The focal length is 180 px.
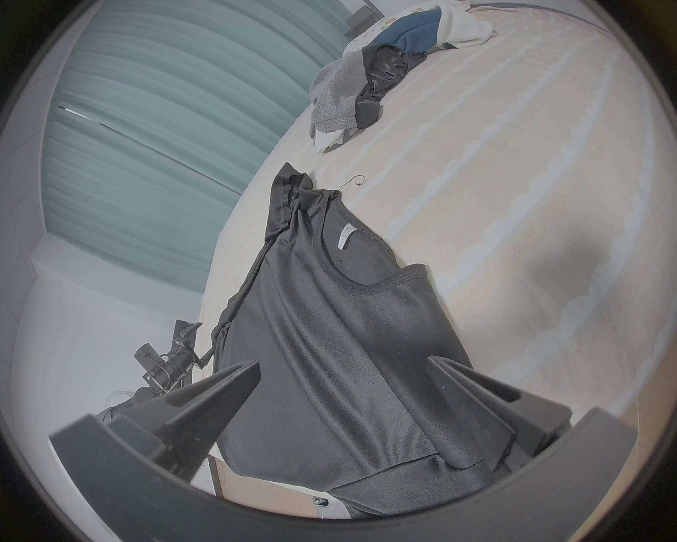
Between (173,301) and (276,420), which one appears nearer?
(276,420)

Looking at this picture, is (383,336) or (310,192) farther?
(310,192)

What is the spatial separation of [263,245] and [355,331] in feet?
1.086

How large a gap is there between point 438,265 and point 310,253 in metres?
0.165

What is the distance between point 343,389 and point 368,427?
0.040m

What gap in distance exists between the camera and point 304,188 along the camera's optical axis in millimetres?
288

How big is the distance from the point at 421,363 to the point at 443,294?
0.167 feet

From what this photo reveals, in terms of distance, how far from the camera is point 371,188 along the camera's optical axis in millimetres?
212

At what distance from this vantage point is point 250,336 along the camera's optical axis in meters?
0.303

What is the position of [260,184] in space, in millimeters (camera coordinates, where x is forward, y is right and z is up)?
(753, -359, 398)

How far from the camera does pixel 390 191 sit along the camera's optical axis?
0.188 meters

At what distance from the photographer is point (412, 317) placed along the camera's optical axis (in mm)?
126

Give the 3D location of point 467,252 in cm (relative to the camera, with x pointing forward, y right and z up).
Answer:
(11.6, 9.5, 1.3)

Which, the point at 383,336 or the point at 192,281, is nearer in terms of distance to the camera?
the point at 383,336

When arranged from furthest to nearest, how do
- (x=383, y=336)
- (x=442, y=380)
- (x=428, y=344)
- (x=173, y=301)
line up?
(x=173, y=301)
(x=383, y=336)
(x=428, y=344)
(x=442, y=380)

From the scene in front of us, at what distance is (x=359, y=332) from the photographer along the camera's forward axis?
6.00 inches

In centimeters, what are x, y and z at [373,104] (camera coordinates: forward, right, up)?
(24.9, 6.3, 29.2)

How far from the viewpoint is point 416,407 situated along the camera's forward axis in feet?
0.321

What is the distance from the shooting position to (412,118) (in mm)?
200

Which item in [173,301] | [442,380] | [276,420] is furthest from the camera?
[173,301]

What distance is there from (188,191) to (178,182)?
0.389 ft

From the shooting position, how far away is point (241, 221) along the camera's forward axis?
2.426ft

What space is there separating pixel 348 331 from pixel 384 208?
0.430 feet
